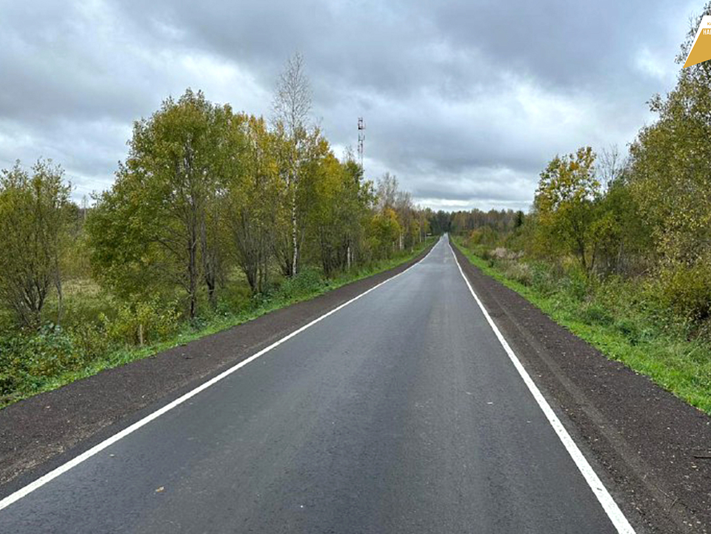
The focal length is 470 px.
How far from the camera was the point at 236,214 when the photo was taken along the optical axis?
22.6 meters

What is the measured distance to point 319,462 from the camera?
14.2ft

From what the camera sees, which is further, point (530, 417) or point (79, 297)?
point (79, 297)

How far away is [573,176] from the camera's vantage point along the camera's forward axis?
85.2 feet

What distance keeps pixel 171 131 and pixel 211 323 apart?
857cm

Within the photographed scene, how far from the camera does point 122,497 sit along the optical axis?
3.72 metres

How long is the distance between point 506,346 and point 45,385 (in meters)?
8.27

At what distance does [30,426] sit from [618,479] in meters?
6.07

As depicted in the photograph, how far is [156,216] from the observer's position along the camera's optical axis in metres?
19.6

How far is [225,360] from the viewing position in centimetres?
842

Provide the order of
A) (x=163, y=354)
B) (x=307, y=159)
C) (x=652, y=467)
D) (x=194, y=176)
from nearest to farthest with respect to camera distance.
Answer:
(x=652, y=467), (x=163, y=354), (x=194, y=176), (x=307, y=159)

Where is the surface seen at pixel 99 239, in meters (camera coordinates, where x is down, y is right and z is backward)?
(-1.24, -11.67, -21.41)

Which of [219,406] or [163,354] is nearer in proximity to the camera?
[219,406]

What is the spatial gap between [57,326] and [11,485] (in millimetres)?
15338

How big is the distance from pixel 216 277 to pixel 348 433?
19778 mm

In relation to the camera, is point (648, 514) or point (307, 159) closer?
point (648, 514)

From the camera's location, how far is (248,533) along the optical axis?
3.21 metres

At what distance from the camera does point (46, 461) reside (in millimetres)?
4400

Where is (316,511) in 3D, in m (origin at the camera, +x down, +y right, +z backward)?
(1.82, -0.29, -3.49)

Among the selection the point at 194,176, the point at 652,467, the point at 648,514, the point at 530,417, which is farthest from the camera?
the point at 194,176

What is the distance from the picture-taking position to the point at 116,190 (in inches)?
807

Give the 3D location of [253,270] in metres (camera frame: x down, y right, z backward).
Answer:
(0.20, -5.23, -24.05)

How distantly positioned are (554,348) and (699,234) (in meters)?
6.97
